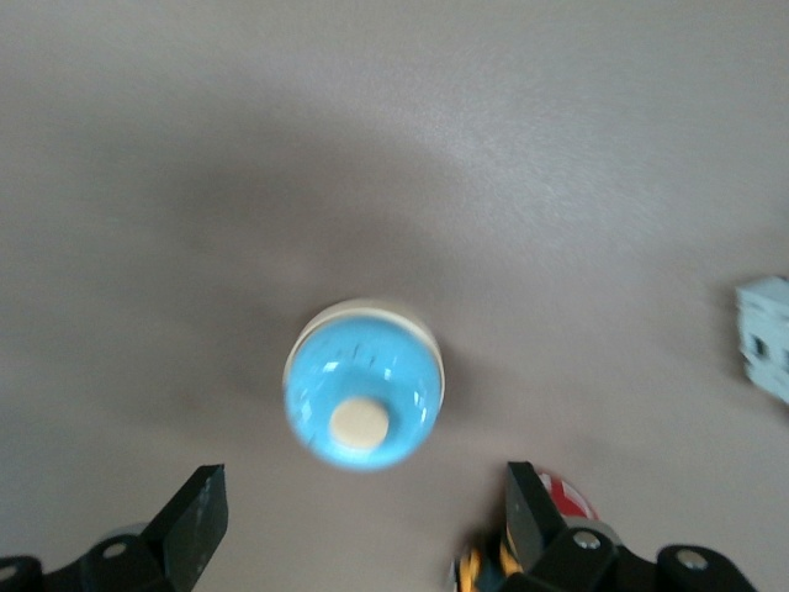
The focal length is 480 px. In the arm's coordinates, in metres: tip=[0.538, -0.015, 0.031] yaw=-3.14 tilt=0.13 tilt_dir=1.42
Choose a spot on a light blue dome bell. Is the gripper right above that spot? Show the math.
Light blue dome bell: pixel (363, 382)
Going straight down, the gripper lands at: (366, 467)
Error right in the picture: about 0.000 m
Error up in the picture: about 0.032 m
Picture right, in the arm's axes = (cos(yaw), sin(yaw)) = (cos(-3.14), sin(-3.14)) = (-1.000, -0.002)
Picture up, in the arm's axes = (-sin(yaw), cos(yaw)) = (0.002, -1.000)
Move = error right * picture right + error up * picture up = 0.000 * (-1.000, -0.002) + 0.032 * (0.002, -1.000) = (0.000, -0.032) m
Target = tip + move = (0.538, -0.015) + (0.000, -0.032) = (0.538, -0.047) m
Length of the move = sqrt(0.000^2 + (-0.032)^2) = 0.032 m
Lined up (within 0.02 m)? 0.032 >= 0.02, so no
